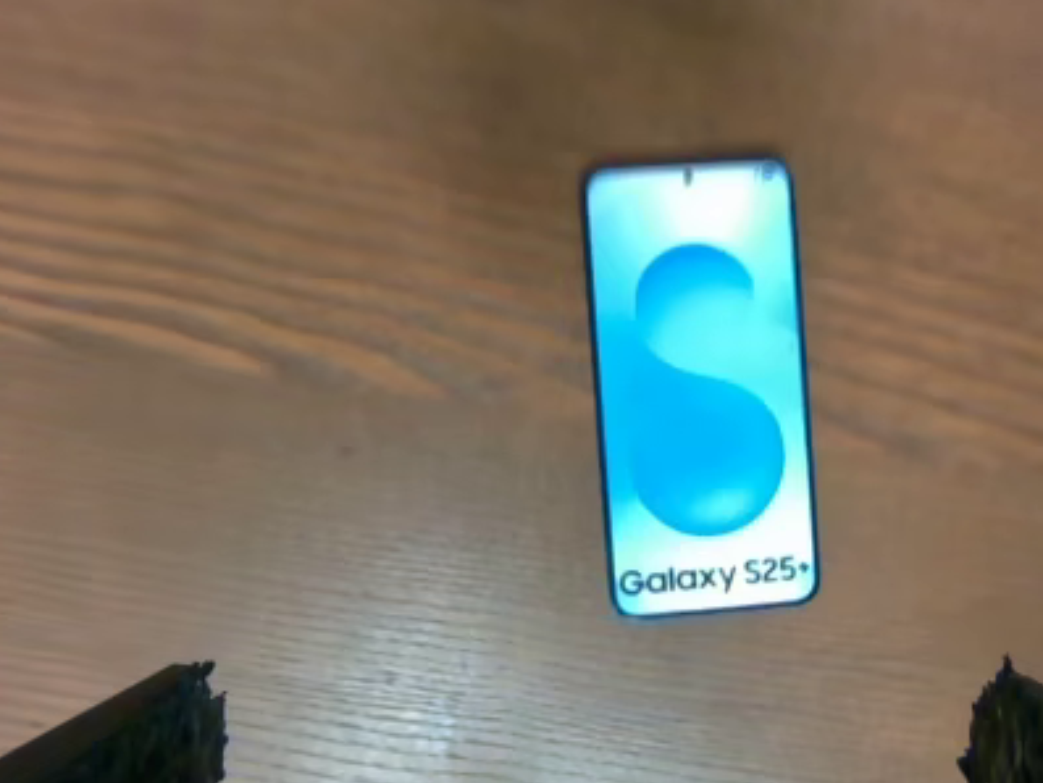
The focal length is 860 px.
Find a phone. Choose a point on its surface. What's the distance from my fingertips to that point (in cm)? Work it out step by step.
Where the fingertips would meet: pixel (594, 718), depth ≈ 9.5 cm
Phone: pixel (692, 266), depth ≈ 30.1 cm
Ahead = object depth − fingertip depth = 30.1 − 9.5 = 20.6 cm
Right of the fingertips ≈ 3.2 cm
Down from the fingertips ≈ -8.7 cm
Straight-line distance = √(ahead² + right² + down²) = √(20.6² + 3.2² + (-8.7)²) = 22.6 cm
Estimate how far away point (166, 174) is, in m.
0.293
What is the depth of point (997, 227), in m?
0.320
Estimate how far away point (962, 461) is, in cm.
32.1
